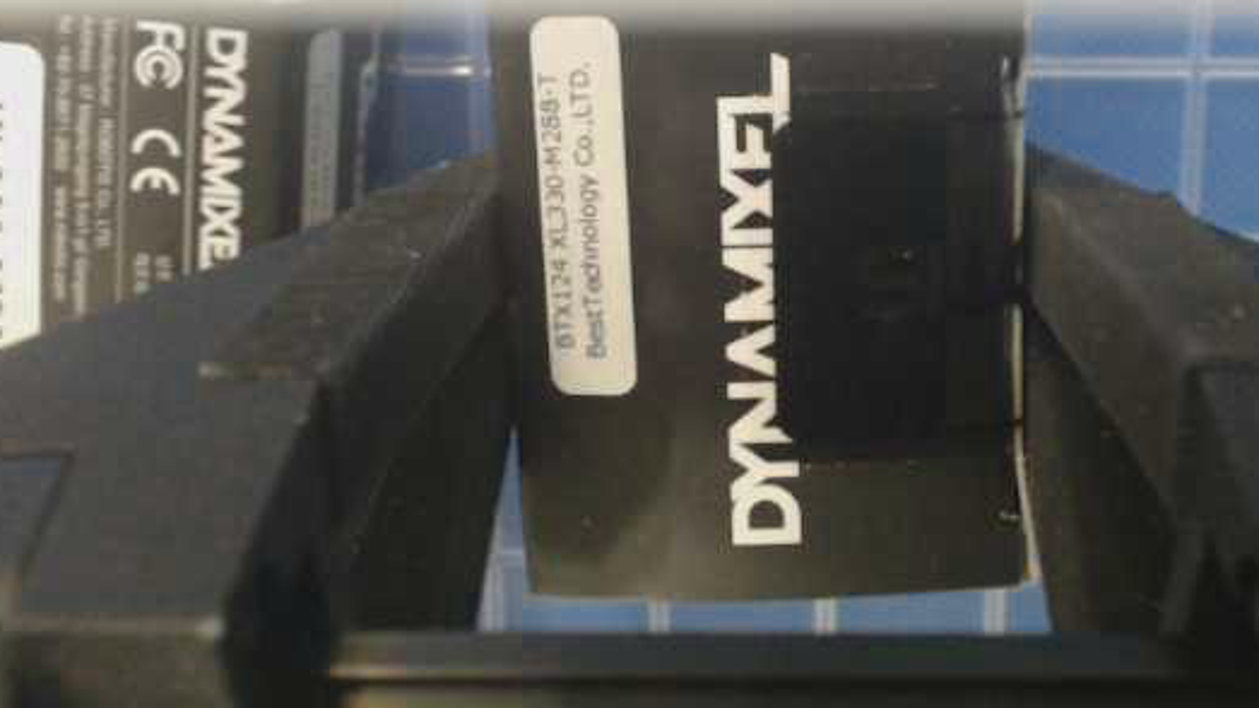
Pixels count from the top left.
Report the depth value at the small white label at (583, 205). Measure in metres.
Approximately 0.135 metres.
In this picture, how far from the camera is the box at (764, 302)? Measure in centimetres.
13.5 centimetres, roughly.
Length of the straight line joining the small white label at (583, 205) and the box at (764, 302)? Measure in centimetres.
Looks like 1.8 centimetres.
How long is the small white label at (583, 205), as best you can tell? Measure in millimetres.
Around 33 millimetres long.
